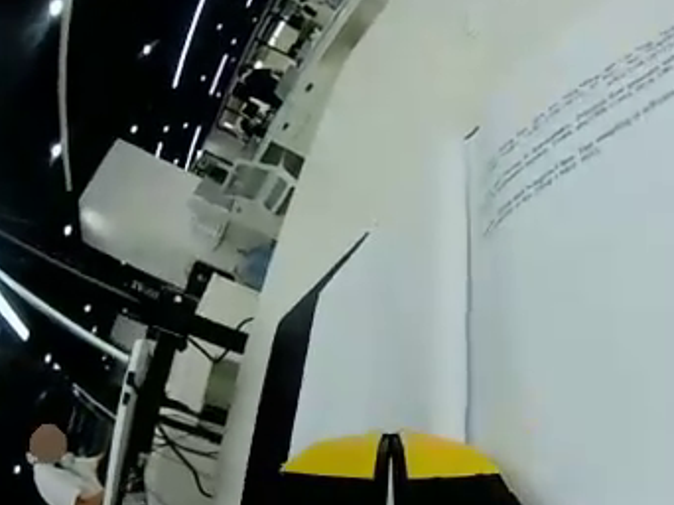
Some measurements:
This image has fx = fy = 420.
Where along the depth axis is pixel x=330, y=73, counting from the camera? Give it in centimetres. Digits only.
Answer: 239.1
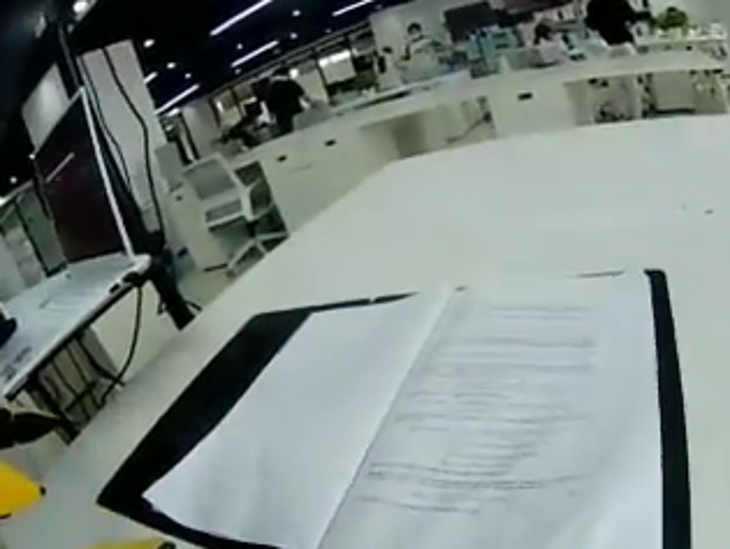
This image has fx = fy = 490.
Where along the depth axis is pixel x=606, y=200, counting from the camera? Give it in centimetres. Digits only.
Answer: 57.2
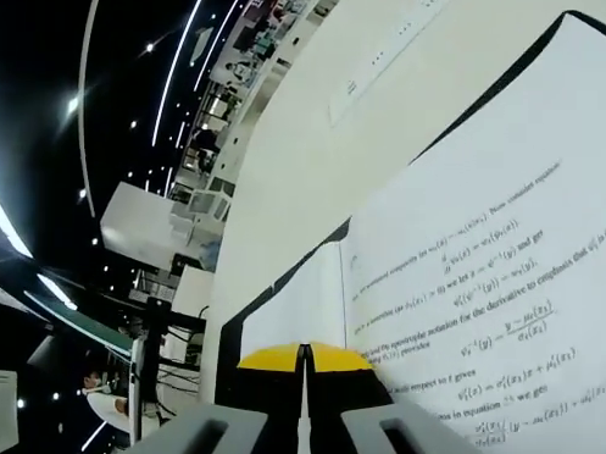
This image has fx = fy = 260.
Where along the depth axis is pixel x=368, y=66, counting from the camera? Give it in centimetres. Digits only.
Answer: 21.2
